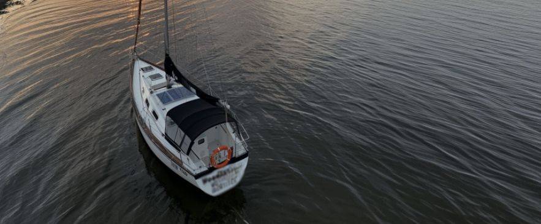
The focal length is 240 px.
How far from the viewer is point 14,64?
27.6 metres

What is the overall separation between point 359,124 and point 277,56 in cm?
1558

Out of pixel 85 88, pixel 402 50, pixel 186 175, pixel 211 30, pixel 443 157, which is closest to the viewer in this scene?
pixel 186 175

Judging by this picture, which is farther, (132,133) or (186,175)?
(132,133)

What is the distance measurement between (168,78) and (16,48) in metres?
29.1

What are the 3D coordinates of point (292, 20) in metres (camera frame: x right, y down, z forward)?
(3.98, -16.46, 43.97)

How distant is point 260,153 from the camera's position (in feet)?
55.3

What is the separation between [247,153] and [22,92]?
2457cm

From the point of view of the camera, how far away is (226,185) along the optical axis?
12.5m

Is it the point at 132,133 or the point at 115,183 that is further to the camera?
the point at 132,133

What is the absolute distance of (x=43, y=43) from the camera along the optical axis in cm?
3259

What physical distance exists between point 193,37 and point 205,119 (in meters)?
26.3

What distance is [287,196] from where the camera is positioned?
13836 mm

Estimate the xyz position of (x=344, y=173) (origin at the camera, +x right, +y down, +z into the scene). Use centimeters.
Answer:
(461, 384, 1530)

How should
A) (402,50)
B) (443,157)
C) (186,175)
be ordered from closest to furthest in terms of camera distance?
1. (186,175)
2. (443,157)
3. (402,50)

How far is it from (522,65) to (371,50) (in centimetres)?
1597

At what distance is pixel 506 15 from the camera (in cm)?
4347

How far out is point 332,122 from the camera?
19703mm

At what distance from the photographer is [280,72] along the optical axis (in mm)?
27516

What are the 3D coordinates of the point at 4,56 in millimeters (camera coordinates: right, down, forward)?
(-32296, -6772, 29625)

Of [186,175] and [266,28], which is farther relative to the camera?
[266,28]

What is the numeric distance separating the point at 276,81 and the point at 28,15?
48.7 metres

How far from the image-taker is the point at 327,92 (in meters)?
23.5
